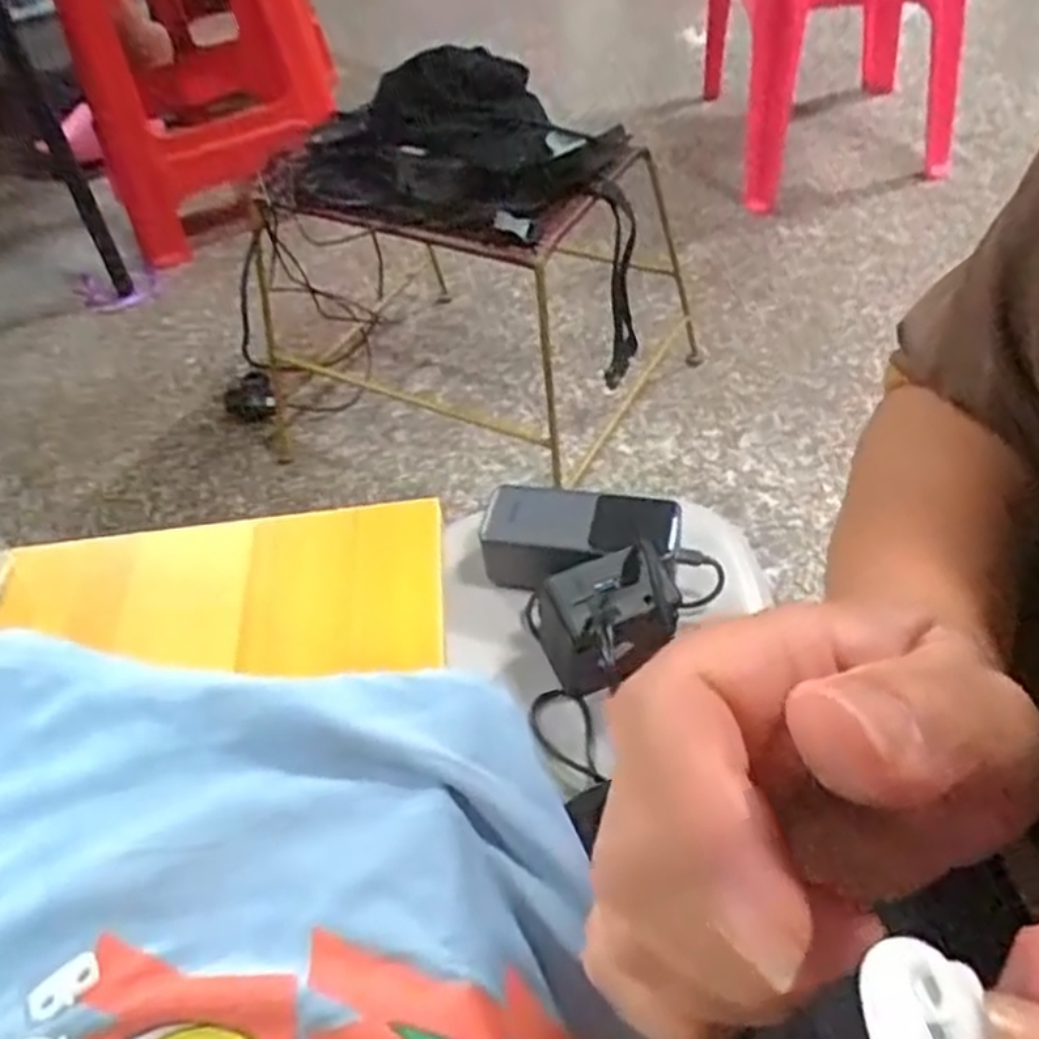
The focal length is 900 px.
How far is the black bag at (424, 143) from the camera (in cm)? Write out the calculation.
Endpoints: (267, 186), (626, 137)
True span: about 35.6 cm
Span in the image = sqrt((626 - 267)^2 + (186 - 137)^2) = 362 px
Depth = focal length * true span / span in the image = 900 * 35.6 / 362 = 88.5 cm
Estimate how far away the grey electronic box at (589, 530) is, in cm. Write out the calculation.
Endpoints: (480, 529), (679, 545)
True span: about 13.3 cm
Span in the image = sqrt((679 - 480)^2 + (545 - 529)^2) = 200 px
Depth = focal length * true span / span in the image = 900 * 13.3 / 200 = 59.9 cm
